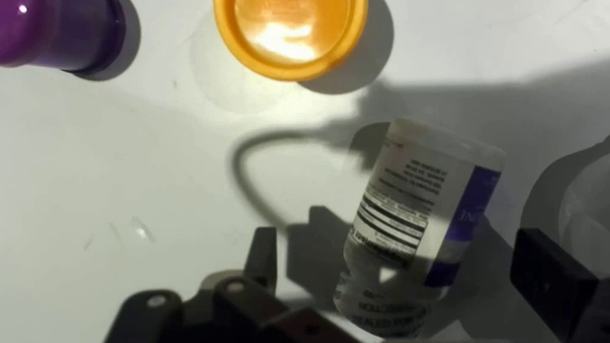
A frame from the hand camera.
1. Tell me the distance from the viewpoint to the spot at pixel (439,224). Answer in a sentence.
The depth of the spot at pixel (439,224) is 0.157 m.
2. distance camera the spot at pixel (453,126)
Answer in a sentence.
The z-distance from the camera to the spot at pixel (453,126) is 0.198 m.
3. For this photo, is the spot at pixel (113,53) or the spot at pixel (232,45) closer to the camera? Answer in a sentence.
From the camera's viewpoint, the closer of the spot at pixel (113,53) and the spot at pixel (232,45) is the spot at pixel (232,45).
4. Tell me how far into the scene the spot at pixel (191,308) sits, measured from the camera. Answer in a sentence.
Measured from the camera, the spot at pixel (191,308) is 0.113 m away.
